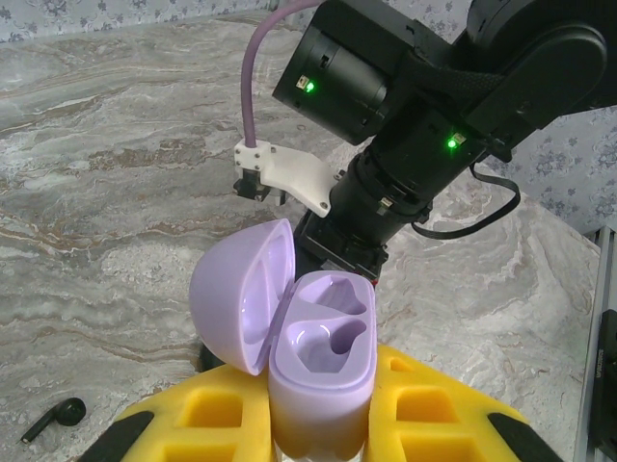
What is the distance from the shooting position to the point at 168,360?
27.2 centimetres

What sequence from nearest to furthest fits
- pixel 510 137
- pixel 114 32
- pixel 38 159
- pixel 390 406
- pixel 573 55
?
pixel 390 406, pixel 573 55, pixel 510 137, pixel 38 159, pixel 114 32

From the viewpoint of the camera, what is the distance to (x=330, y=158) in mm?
487

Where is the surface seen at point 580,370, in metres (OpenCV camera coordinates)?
(0.289, 0.150, 0.404)

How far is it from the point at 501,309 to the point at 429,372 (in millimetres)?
398

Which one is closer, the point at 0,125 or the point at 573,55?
the point at 573,55

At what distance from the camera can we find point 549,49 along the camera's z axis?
6.05 inches

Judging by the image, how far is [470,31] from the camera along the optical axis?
196 mm

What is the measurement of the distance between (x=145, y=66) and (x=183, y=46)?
0.086 metres

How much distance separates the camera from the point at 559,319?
1.456 ft

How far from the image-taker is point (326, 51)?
19.1 centimetres

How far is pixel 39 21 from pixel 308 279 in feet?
1.834

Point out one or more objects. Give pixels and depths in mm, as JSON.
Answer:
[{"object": "black earbud", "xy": [69, 411], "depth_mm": 227}]

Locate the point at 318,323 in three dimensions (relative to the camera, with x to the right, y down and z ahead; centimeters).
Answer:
(0.1, 1.9, 7.8)

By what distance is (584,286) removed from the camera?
501 mm

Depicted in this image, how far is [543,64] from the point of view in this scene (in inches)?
6.22

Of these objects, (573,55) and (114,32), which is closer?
(573,55)

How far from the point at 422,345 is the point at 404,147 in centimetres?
21.2
